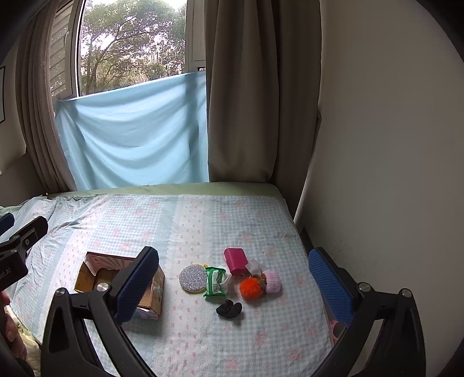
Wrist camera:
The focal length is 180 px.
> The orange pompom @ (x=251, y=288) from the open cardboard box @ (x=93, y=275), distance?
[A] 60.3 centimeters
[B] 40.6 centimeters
[A] 60.3 centimeters
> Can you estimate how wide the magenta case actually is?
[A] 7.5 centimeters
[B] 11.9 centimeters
[A] 7.5 centimeters
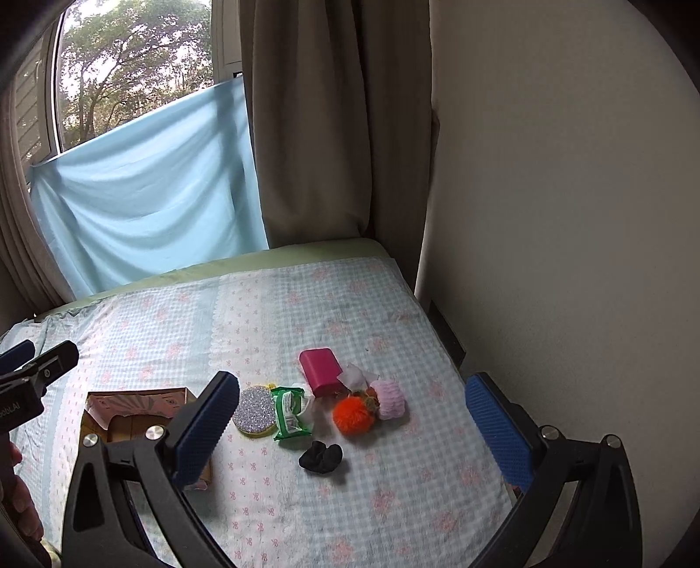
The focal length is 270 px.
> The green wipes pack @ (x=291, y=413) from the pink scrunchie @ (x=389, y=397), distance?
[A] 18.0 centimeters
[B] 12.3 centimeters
[A] 18.0 centimeters
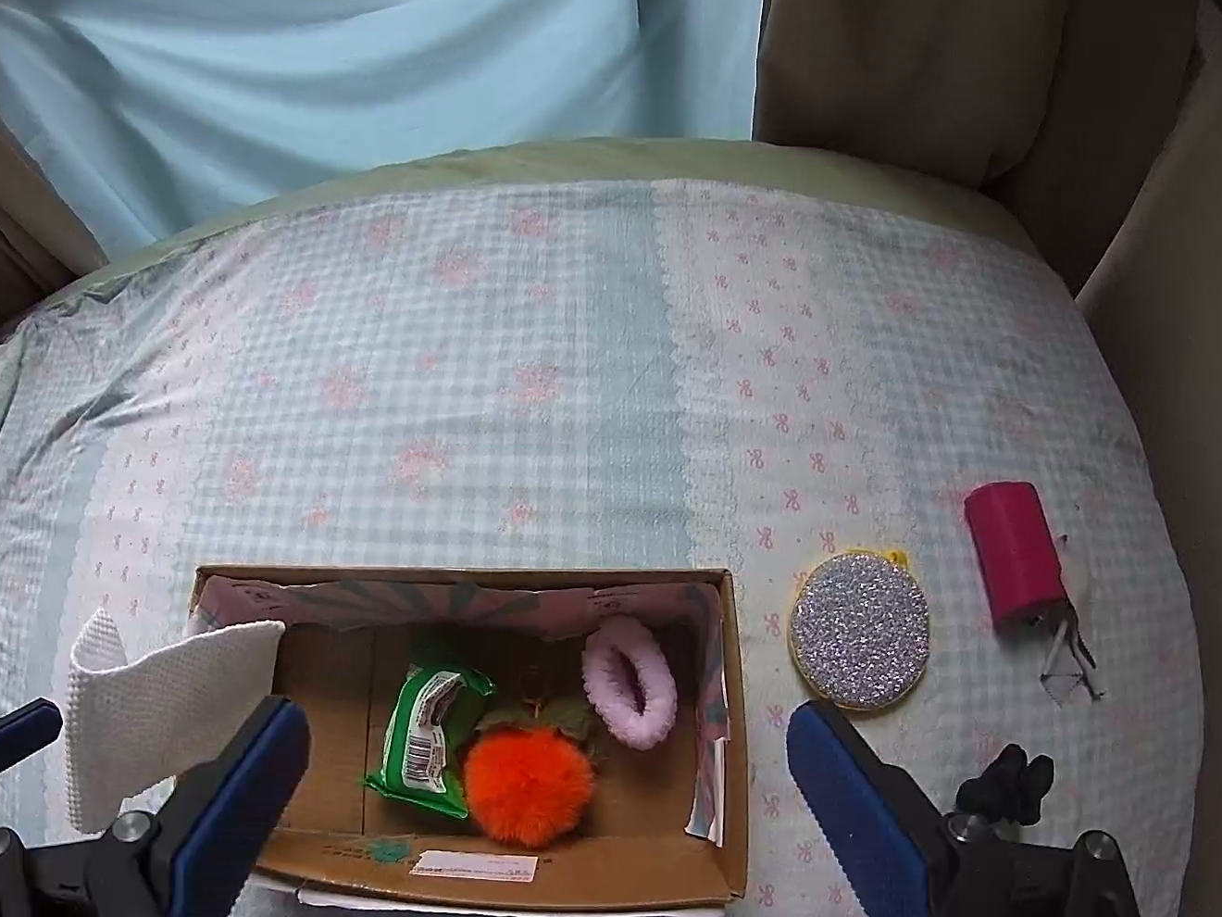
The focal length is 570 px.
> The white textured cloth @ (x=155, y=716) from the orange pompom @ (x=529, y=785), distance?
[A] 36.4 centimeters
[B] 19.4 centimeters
[B] 19.4 centimeters
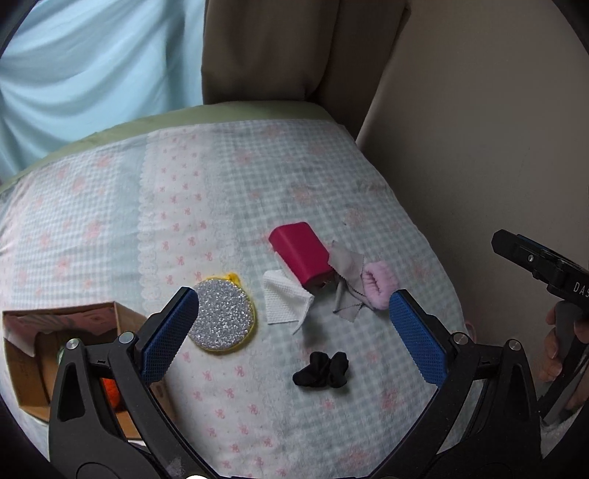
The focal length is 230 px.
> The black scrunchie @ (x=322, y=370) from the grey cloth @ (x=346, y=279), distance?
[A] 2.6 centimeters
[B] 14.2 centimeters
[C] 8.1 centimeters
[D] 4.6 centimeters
[B] 14.2 centimeters
